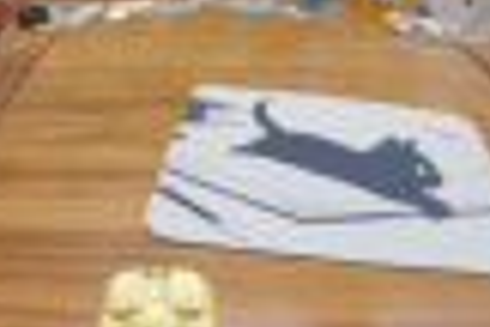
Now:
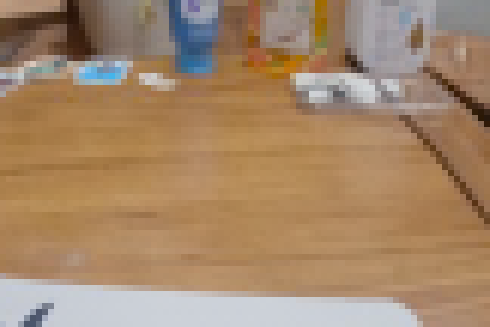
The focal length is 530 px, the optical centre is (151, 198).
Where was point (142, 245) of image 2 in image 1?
[311, 82]
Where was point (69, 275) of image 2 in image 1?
[273, 91]
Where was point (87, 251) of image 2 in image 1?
[280, 82]
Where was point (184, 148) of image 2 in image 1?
[323, 45]
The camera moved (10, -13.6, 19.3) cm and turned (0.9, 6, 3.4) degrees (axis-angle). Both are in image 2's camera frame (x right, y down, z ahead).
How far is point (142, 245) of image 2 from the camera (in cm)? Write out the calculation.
In image 1: (311, 82)
Lens distortion: too large to triangulate
Depth ≈ 30.2 cm
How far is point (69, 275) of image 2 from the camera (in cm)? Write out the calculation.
In image 1: (273, 91)
Lens distortion: small
Corrected for the turn = (273, 91) rotated by (-0.9, -6, -3.4) degrees = (209, 96)
Shift in y = 96 - 275 = -179 px
Pixels from centre = 96 - 198 = -102 px
Depth = (focal length × move down - pixels from centre × move ahead) / shift = (530 × (-13.6) - (-102) × 19.3) / (-179) = (-7208 - (-1968.6)) / (-179) = -5239.4 / (-179) = 29.3 cm
